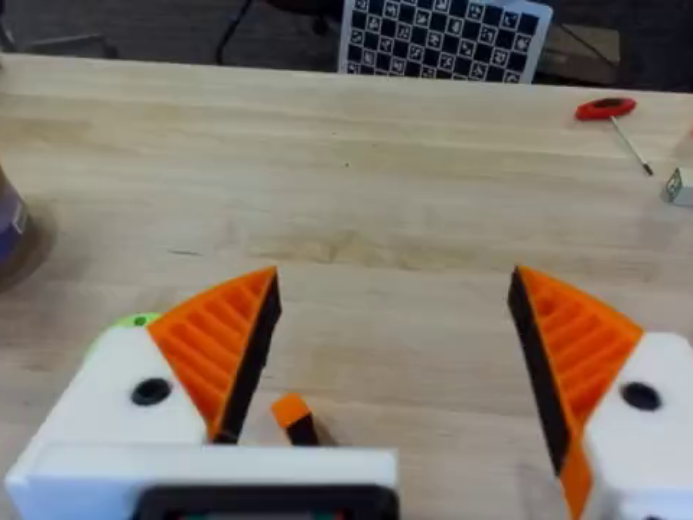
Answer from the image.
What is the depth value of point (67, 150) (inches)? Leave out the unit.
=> 25.6
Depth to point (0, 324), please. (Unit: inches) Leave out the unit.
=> 20.1
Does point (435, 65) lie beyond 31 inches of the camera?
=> Yes
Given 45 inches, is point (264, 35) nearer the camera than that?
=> No
